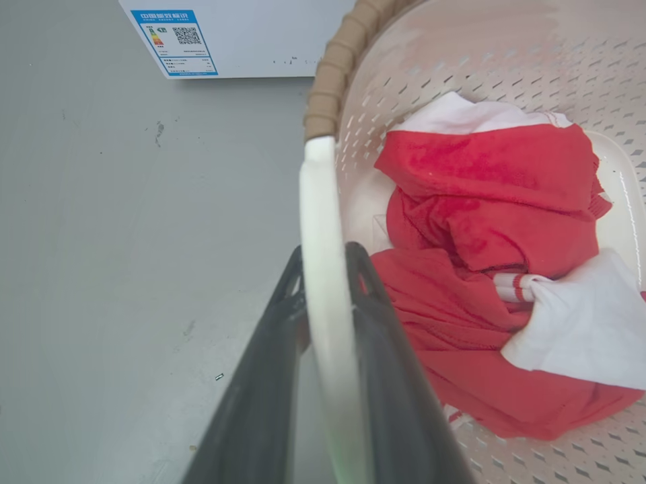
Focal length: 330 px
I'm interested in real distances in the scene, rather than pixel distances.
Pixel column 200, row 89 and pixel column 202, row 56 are 0.07 m apart.
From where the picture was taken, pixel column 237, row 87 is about 0.52 m away.
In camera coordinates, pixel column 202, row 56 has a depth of 0.46 m.
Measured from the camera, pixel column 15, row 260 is 0.46 m away.
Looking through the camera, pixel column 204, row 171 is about 0.49 m away.
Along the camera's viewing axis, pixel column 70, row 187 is 0.49 m out.
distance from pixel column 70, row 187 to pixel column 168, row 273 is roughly 0.20 m
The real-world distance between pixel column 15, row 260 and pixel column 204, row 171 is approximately 0.28 m.
